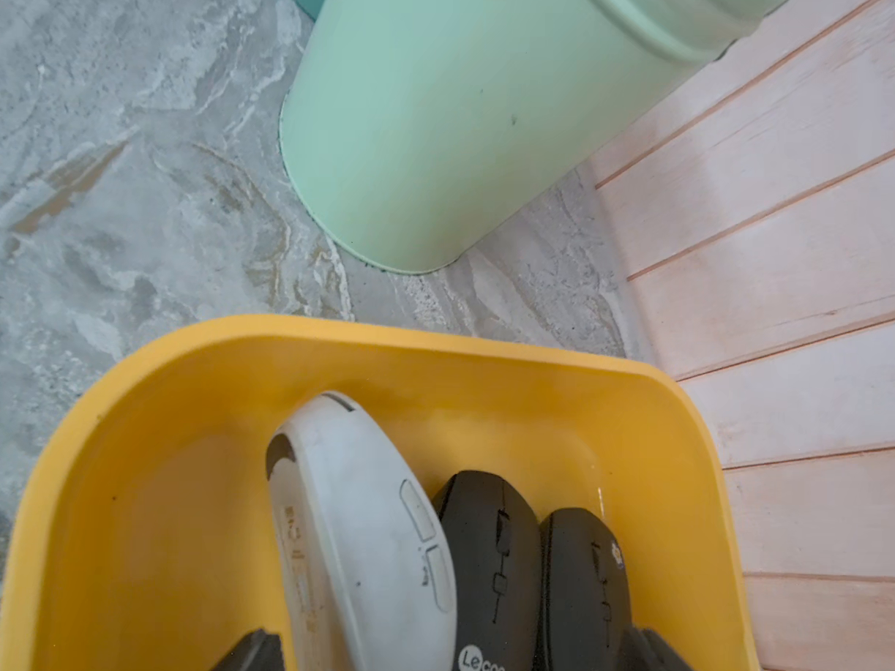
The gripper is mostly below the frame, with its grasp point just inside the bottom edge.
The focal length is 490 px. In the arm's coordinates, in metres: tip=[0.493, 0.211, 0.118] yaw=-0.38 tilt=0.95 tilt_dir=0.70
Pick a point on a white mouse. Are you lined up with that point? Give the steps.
White mouse: pixel (358, 590)
Where the gripper would land if it went straight down: (377, 633)
Gap right in the image ≈ -0.006 m
Gap up in the image ≈ 0.009 m
Image right, in the arm's axes = (cos(yaw), sin(yaw)) = (cos(-0.38), sin(-0.38)) = (0.929, -0.371)
Image up, in the arm's axes = (-sin(yaw), cos(yaw)) = (0.371, 0.929)
Move = gap right × image right + gap up × image up = -0.006 × (0.929, -0.371) + 0.009 × (0.371, 0.929) = (-0.002, 0.011) m
Goal = tip + move = (0.493, 0.211) + (-0.002, 0.011) = (0.491, 0.222) m
Distance to move = √((-0.002)² + 0.011²) = 0.011 m
Lined up (within 0.02 m)? 0.011 < 0.02, so yes
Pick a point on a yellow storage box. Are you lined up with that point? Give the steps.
Yellow storage box: pixel (85, 521)
Where the gripper would land if it went straight down: (377, 633)
Gap right in the image ≈ -0.066 m
Gap up in the image ≈ 0.023 m
Image right, in the arm's axes = (cos(yaw), sin(yaw)) = (cos(-0.38), sin(-0.38)) = (0.929, -0.371)
Image up, in the arm's axes = (-sin(yaw), cos(yaw)) = (0.371, 0.929)
Move = gap right × image right + gap up × image up = -0.066 × (0.929, -0.371) + 0.023 × (0.371, 0.929) = (-0.053, 0.046) m
Goal = tip + move = (0.493, 0.211) + (-0.053, 0.046) = (0.440, 0.257) m
Distance to move = √((-0.053)² + 0.046²) = 0.070 m
Lined up (within 0.02 m)? 0.070 ≥ 0.02, so no
